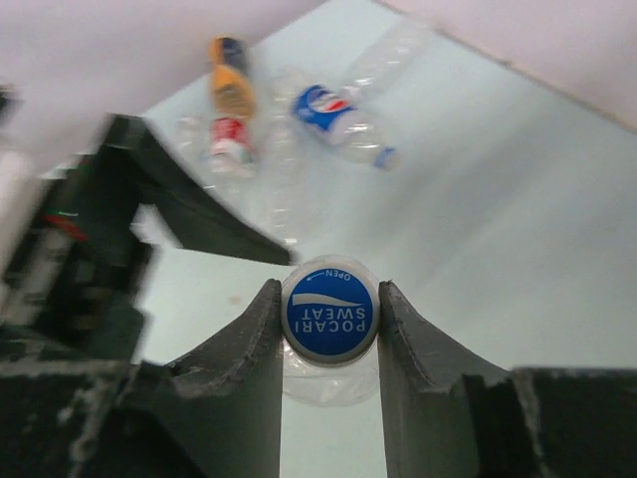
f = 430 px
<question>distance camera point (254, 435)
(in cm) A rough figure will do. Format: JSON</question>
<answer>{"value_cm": 9}</answer>
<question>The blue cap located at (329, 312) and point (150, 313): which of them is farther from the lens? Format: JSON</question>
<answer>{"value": "point (150, 313)"}</answer>
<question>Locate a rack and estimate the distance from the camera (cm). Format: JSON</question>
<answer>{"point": null, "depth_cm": null}</answer>
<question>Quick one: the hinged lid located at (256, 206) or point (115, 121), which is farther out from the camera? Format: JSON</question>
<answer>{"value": null}</answer>
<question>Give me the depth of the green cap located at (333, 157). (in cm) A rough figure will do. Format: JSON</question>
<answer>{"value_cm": null}</answer>
